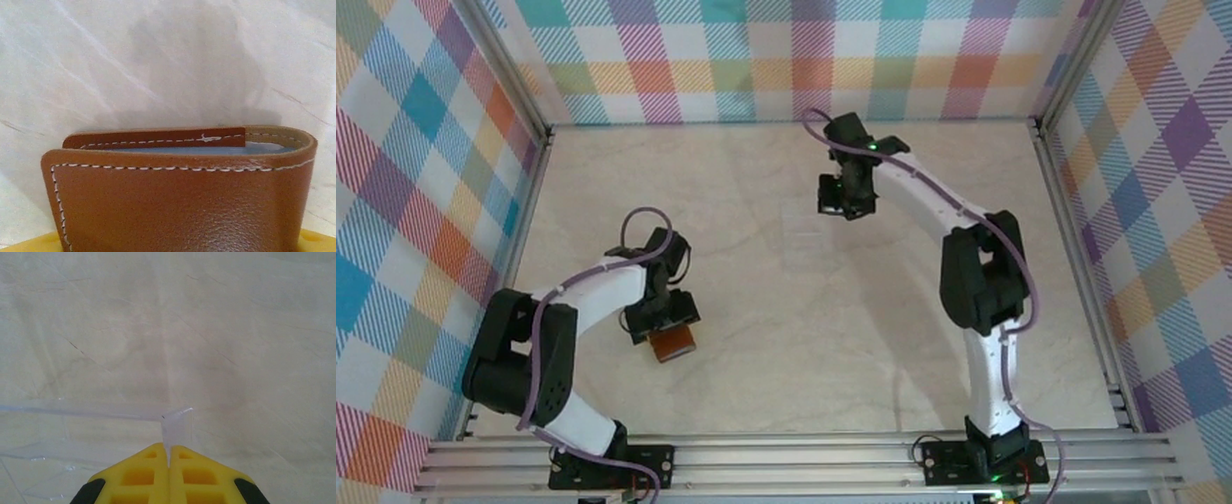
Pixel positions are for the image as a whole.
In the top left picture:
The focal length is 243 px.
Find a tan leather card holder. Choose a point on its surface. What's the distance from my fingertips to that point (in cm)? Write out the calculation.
Where the fingertips would meet: pixel (180, 239), depth: about 9.3 cm
Tan leather card holder: pixel (182, 215), depth: about 5.8 cm
Forward = object depth - fingertip depth = 5.8 - 9.3 = -3.5 cm
Right of the fingertips: about 0.0 cm
Down from the fingertips: about -1.9 cm
Total distance = sqrt(forward^2 + right^2 + down^2) = sqrt((-3.5)^2 + 0.0^2 + (-1.9)^2) = 4.0 cm
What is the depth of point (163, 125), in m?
0.077
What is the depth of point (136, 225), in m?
0.060
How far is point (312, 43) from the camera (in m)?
0.068
